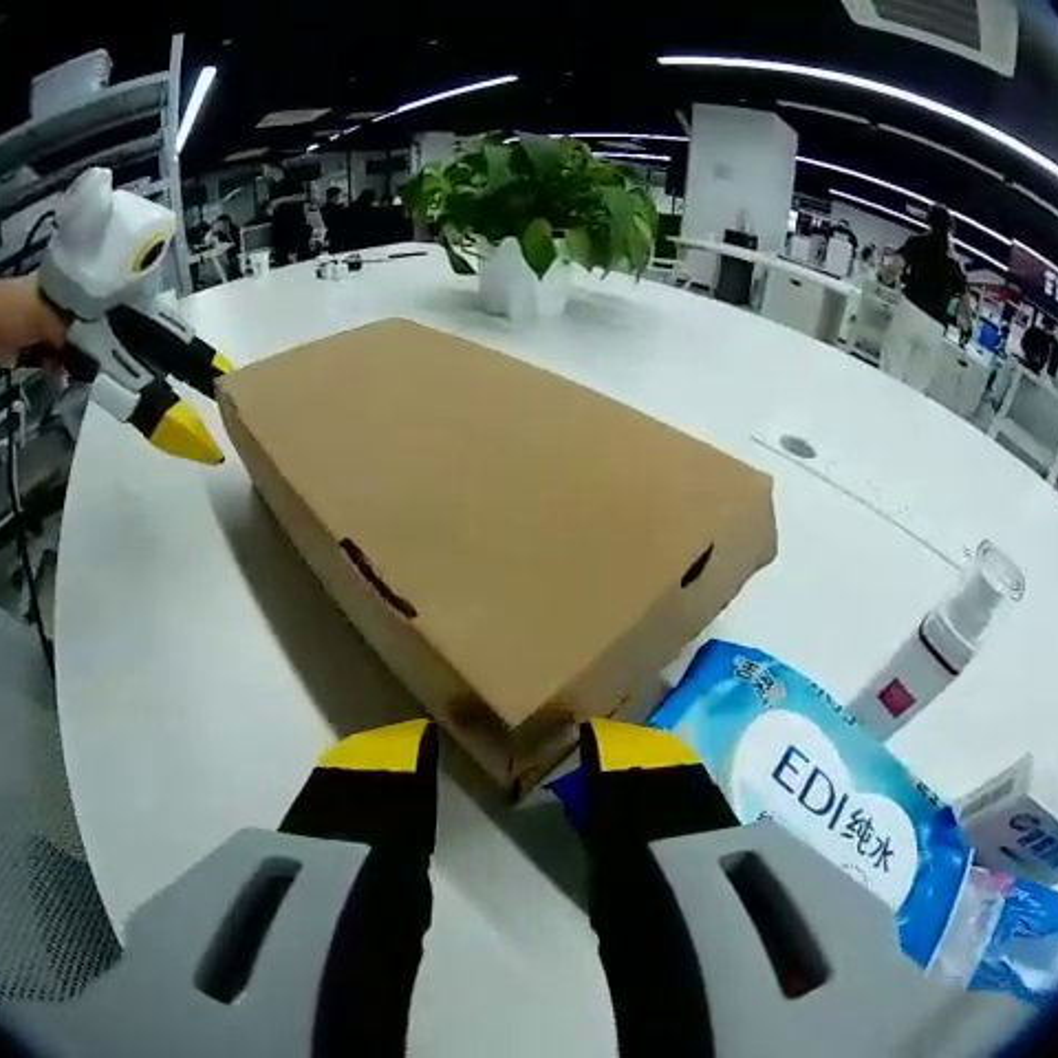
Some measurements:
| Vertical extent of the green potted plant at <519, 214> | 24.6 centimeters |
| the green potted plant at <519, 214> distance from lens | 50.4 centimeters |
